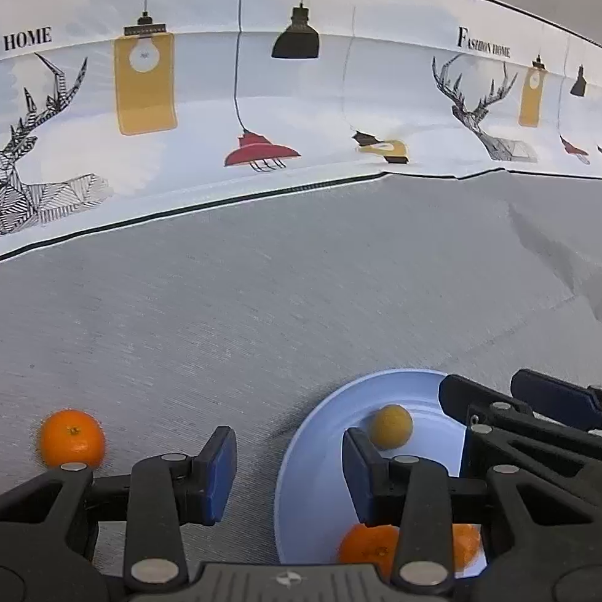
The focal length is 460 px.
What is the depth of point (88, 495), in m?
0.09
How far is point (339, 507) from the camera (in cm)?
25.6
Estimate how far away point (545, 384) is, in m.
0.19
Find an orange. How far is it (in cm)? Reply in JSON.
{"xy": [366, 547], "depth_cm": 21.9}
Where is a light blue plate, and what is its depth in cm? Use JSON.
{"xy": [305, 470], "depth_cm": 25.7}
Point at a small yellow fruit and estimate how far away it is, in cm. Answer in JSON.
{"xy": [391, 425], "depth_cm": 27.6}
